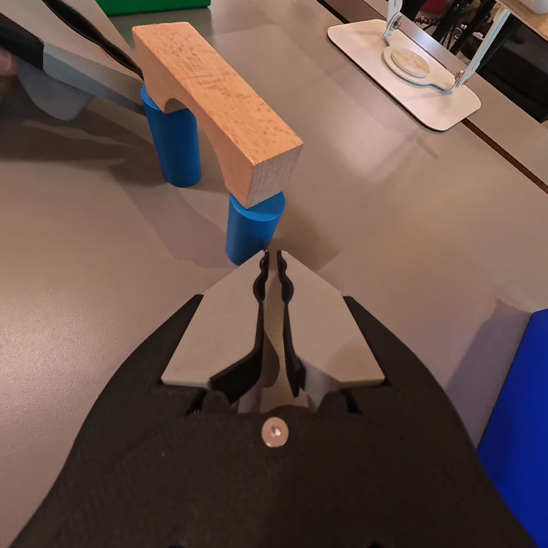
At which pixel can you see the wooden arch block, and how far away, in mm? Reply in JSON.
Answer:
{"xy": [213, 98], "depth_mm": 98}

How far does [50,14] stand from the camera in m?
0.115

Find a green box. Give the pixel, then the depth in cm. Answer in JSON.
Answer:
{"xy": [154, 6], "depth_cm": 25.3}

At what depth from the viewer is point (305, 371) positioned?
0.226 feet

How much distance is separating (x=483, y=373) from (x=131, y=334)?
10.21 inches

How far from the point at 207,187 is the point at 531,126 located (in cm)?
53.9

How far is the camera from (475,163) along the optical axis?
0.970 ft

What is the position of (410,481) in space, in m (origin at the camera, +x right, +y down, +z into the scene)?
(0.026, 0.039, 0.043)

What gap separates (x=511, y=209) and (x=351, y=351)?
0.345 meters

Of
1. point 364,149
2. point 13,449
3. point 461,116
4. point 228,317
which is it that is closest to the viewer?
point 228,317

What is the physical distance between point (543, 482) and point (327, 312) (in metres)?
0.152

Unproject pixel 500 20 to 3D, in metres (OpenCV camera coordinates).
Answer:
(0.230, -0.257, 0.233)

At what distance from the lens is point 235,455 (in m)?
0.046

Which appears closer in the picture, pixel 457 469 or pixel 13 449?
pixel 457 469

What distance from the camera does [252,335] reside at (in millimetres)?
77

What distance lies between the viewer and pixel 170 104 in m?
0.120

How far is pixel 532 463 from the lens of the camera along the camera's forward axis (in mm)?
127

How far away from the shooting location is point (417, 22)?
2.154 meters

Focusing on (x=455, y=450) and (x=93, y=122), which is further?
(x=93, y=122)
